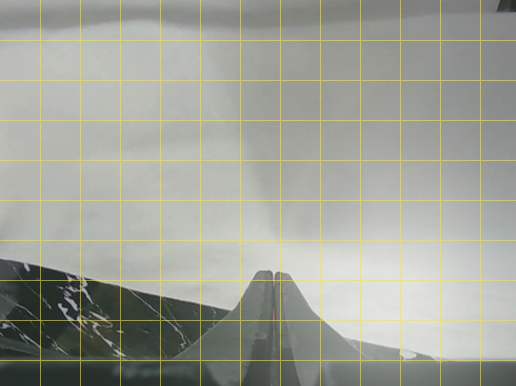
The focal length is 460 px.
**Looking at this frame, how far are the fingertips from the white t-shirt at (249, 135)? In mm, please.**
47 millimetres.

